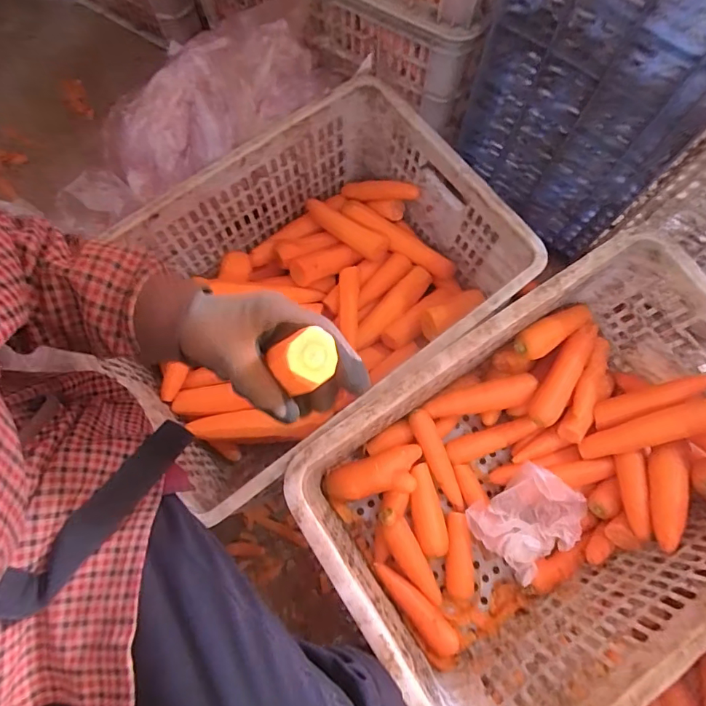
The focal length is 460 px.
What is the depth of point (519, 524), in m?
0.62
